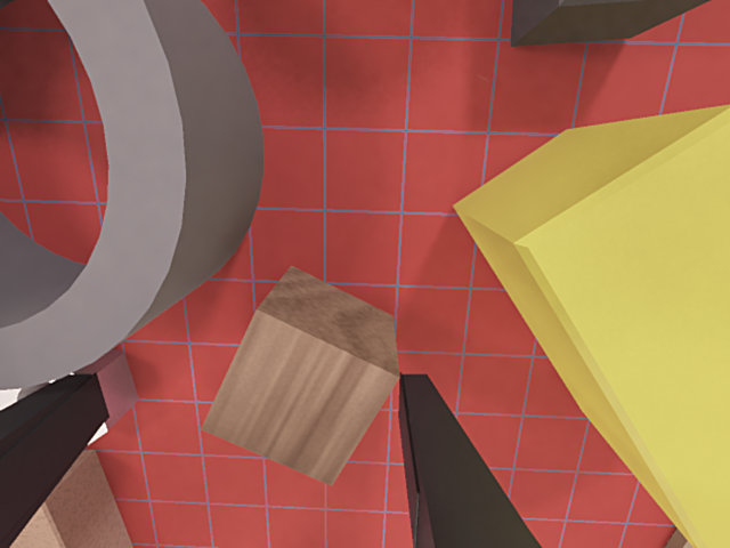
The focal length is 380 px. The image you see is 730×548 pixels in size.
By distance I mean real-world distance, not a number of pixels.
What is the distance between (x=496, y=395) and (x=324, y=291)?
0.231ft

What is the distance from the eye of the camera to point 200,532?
0.154 meters

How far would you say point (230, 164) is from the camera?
0.086 meters

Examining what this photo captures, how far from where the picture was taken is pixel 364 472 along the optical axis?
5.63 inches

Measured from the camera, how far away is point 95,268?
72 mm

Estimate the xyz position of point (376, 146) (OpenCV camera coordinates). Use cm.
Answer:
(0.3, -3.6, 11.0)

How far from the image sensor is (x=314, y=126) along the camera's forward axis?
0.356ft

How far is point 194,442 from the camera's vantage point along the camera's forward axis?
0.141 m

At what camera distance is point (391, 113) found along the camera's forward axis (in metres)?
0.107

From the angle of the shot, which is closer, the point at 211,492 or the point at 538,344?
the point at 538,344

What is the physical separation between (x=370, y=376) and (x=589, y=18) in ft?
0.300

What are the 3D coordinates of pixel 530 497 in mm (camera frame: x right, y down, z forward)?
(63, 84, 144)

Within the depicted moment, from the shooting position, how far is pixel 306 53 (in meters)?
0.103

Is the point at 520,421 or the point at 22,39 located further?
the point at 520,421

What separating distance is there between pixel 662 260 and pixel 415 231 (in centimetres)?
6.5

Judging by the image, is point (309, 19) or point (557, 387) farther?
point (557, 387)

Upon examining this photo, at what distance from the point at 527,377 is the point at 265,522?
0.381ft

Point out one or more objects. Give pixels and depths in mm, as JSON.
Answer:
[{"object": "block", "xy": [631, 292], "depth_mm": 63}, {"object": "cube", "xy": [307, 377], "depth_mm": 90}]
